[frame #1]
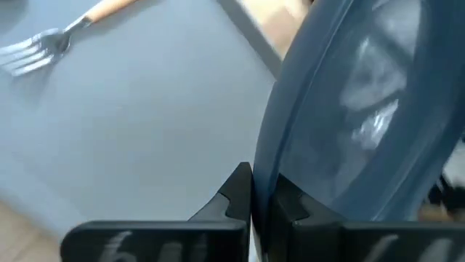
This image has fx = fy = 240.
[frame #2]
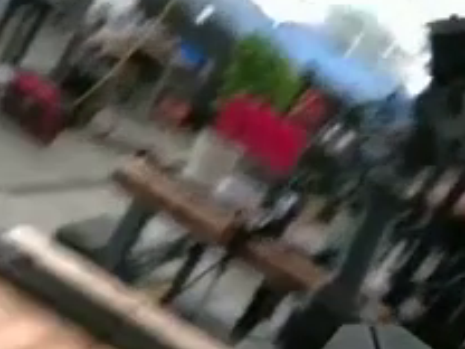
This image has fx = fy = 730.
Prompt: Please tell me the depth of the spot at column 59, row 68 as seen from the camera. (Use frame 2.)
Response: About 214.8 in.

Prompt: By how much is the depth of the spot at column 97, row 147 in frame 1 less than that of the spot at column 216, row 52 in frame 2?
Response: 197.0 in.

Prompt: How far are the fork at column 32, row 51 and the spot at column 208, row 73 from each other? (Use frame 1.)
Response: About 7.5 in.

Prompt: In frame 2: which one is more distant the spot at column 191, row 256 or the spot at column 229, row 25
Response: The spot at column 229, row 25.

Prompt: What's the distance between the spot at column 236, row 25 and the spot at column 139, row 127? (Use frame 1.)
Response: About 9.0 in.

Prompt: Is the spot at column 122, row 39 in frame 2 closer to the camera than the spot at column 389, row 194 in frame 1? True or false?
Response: False.

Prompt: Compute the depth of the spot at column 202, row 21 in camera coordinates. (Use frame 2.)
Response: About 207.1 in.

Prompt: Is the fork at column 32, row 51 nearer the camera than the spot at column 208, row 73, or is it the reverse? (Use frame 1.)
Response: The fork at column 32, row 51.

